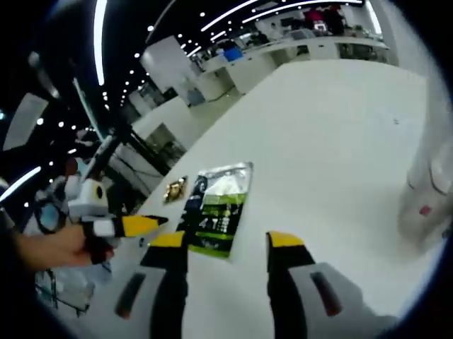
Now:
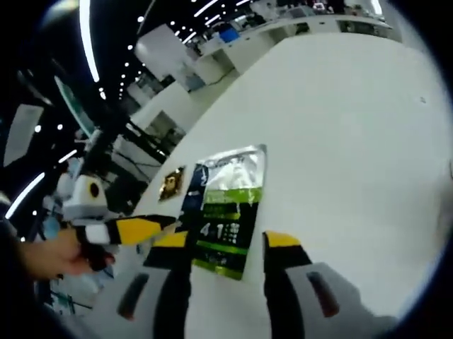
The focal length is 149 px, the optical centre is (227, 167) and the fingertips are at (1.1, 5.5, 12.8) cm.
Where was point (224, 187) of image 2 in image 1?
[219, 193]
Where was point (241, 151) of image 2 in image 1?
[234, 167]
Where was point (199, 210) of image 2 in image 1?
[199, 209]
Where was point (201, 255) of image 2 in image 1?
[198, 242]
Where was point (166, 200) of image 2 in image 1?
[171, 202]
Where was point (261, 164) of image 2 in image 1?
[248, 177]
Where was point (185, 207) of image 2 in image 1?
[188, 207]
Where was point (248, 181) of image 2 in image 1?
[237, 189]
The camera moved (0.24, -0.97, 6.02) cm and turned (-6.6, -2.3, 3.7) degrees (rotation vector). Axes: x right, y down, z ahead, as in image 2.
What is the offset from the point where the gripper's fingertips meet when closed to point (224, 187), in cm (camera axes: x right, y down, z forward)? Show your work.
Same point in image 1: (219, 193)
Lens distortion: small
Corrected for the turn = (219, 193) rotated by (6.6, 2.3, -3.7) degrees = (226, 176)
Parallax in y = 176 - 187 = -11 px
Pixels from centre = 176 - 167 = 9 px
Depth = (focal length * move down - pixels from centre * move ahead) / parallax = (149 * (-0.97) - 9 * 6.02) / (-11) = (-144.53 - 54.18) / (-11) = -198.71 / (-11) = 18.1 cm
Right of the camera = (x - centre x) * depth / focal length = (224 - 227) * 18.1 / 149 = -0.4 cm
Down from the camera = (y - centre y) * depth / focal length = (187 - 167) * 18.1 / 149 = 2.4 cm
From the fingertips = (right, down, depth) - fingertips = (-0.4, 2.4, 18.1) - (1.1, 5.5, 12.8) = (-1.5, -3.1, 5.3) cm
Between the fingers? no
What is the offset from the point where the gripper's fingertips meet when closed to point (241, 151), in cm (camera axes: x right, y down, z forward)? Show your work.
Same point in image 1: (234, 167)
Lens distortion: small
Corrected for the turn = (234, 167) rotated by (6.6, 2.3, -3.7) degrees = (240, 149)
Parallax in y = 149 - 151 = -2 px, too small to triangulate
Depth by eye: about 19.9 cm
Right of the camera = (x - centre x) * depth / focal length = (241 - 227) * 19.9 / 149 = 1.9 cm
Down from the camera = (y - centre y) * depth / focal length = (151 - 167) * 19.9 / 149 = -2.1 cm
From the fingertips = (right, down, depth) - fingertips = (1.9, -2.1, 19.9) - (1.1, 5.5, 12.8) = (0.8, -7.6, 7.1) cm
Between the fingers? no
